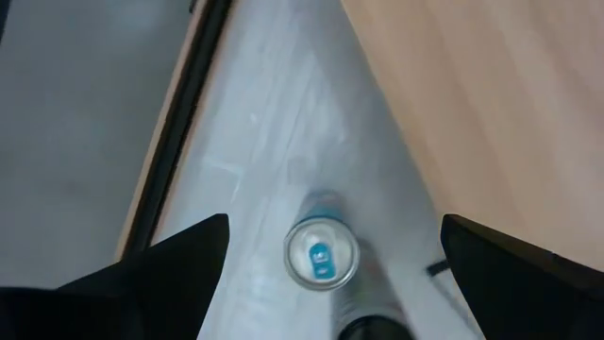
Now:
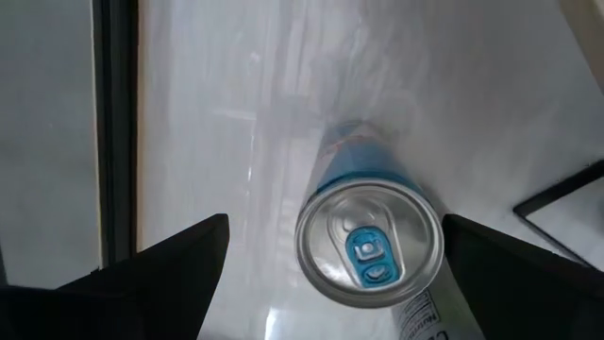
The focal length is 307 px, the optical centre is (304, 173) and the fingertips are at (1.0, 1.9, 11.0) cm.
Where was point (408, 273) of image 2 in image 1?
[339, 274]
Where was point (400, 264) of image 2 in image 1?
[335, 269]
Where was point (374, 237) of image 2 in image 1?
[323, 250]
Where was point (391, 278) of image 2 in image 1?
[329, 275]
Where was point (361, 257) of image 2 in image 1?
[316, 260]
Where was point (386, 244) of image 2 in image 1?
[329, 255]
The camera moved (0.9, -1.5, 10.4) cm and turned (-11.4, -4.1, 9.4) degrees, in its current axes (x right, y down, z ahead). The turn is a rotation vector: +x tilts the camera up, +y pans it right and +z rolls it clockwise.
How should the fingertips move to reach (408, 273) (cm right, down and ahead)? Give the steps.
Same point in image 1: (339, 274)
Lens distortion: small
Without the rotation = (339, 274) rotated by (11.4, 4.1, -9.4) degrees = (370, 202)
Disparity in y = 202 - 273 = -71 px
Pixels from centre = 202 - 173 = 29 px
Depth = (focal length * move down - pixels from centre * move ahead) / disparity = (307 * (-1.5) - 29 * 10.4) / (-71) = (-460.5 - 301.6) / (-71) = -762.1 / (-71) = 10.7 cm
Right of the camera = (x - centre x) * depth / focal length = (408 - 304) * 10.7 / 307 = 3.6 cm
Down from the camera = (y - centre y) * depth / focal length = (273 - 173) * 10.7 / 307 = 3.5 cm
From the fingertips = (right, down, depth) - fingertips = (3.6, 3.5, 10.7) - (1.0, 1.9, 11.0) = (2.6, 1.6, -0.3) cm
Between the fingers? maybe
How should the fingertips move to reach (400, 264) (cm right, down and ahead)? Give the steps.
Same point in image 1: (335, 269)
Lens distortion: small
Without the rotation = (335, 269) rotated by (11.4, 4.1, -9.4) degrees = (366, 198)
Disparity in y = 198 - 264 = -66 px
Pixels from centre = 198 - 173 = 25 px
Depth = (focal length * move down - pixels from centre * move ahead) / disparity = (307 * (-1.5) - 25 * 10.4) / (-66) = (-460.5 - 260) / (-66) = -720.5 / (-66) = 10.9 cm
Right of the camera = (x - centre x) * depth / focal length = (400 - 304) * 10.9 / 307 = 3.4 cm
Down from the camera = (y - centre y) * depth / focal length = (264 - 173) * 10.9 / 307 = 3.2 cm
From the fingertips = (right, down, depth) - fingertips = (3.4, 3.2, 10.9) - (1.0, 1.9, 11.0) = (2.4, 1.3, -0.1) cm
Between the fingers? maybe
